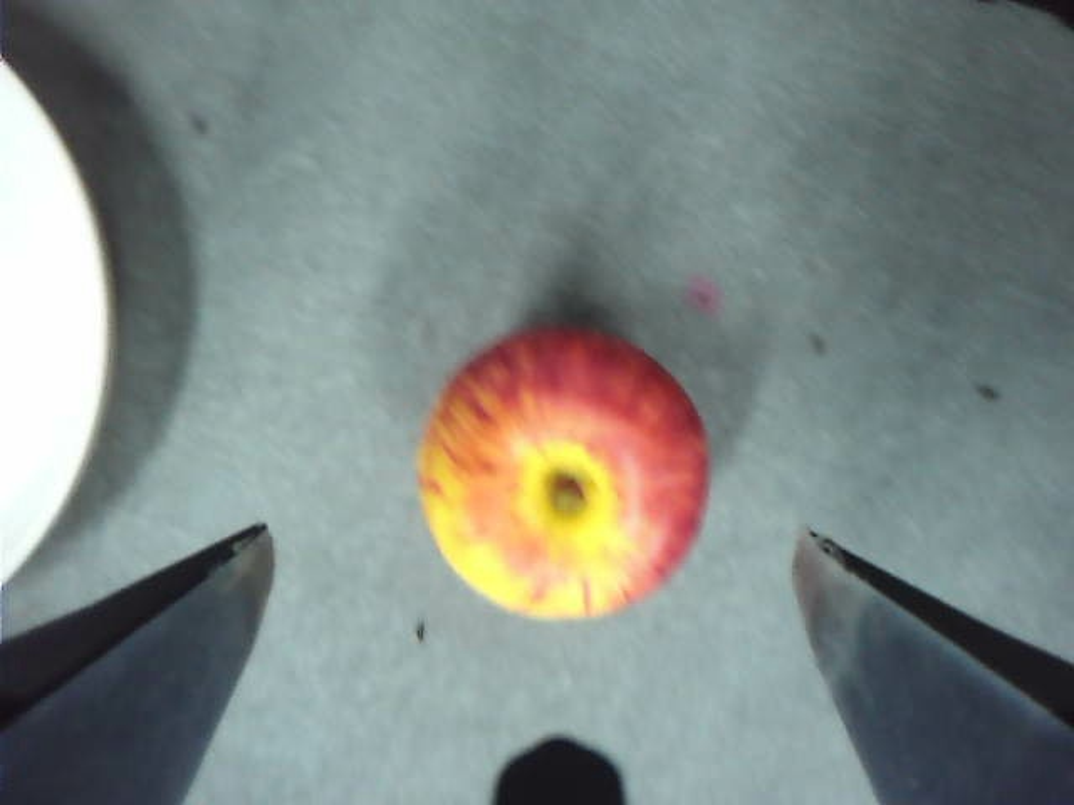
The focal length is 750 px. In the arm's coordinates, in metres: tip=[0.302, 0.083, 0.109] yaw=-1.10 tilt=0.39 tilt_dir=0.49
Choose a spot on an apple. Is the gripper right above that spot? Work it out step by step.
Apple: at (564, 473)
Spot straight below the gripper: (550, 516)
Offset right in the image ≈ 0.003 m
Offset up in the image ≈ 0.010 m
Image right, in the arm's axes = (cos(yaw), sin(yaw)) = (cos(-1.10), sin(-1.10)) = (0.454, -0.891)
Image up, in the arm's axes = (-sin(yaw), cos(yaw)) = (0.891, 0.454)
Move = offset right × image right + offset up × image up = 0.003 × (0.454, -0.891) + 0.010 × (0.891, 0.454) = (0.010, 0.002) m
Target = tip + move = (0.302, 0.083) + (0.010, 0.002) = (0.312, 0.085) m
Distance to move = √(0.010² + 0.002²) = 0.010 m
Lined up (within 0.02 m)? 0.010 < 0.02, so yes
